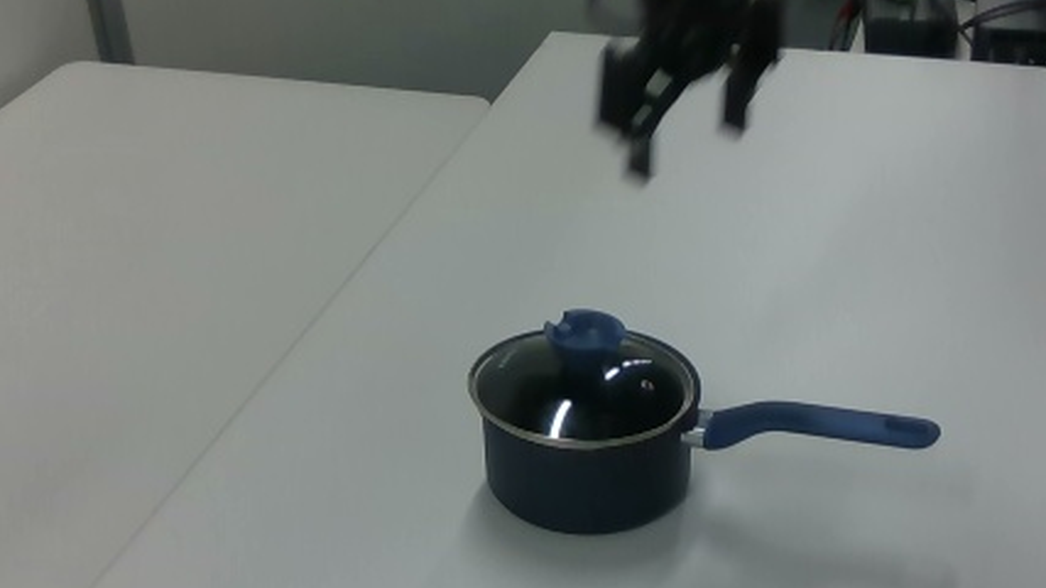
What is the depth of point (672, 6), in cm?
93.9
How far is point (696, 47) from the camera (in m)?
0.97
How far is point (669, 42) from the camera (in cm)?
96.0
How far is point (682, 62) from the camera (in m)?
0.97
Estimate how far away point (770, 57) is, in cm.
103.1
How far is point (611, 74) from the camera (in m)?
0.96
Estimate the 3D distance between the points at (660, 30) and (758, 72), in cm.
10.9
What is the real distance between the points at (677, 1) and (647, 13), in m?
0.03
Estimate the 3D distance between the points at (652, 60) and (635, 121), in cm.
4.3
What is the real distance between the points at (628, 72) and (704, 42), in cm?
6.7
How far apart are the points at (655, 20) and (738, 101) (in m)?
0.12
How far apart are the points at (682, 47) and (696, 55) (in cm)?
1.1
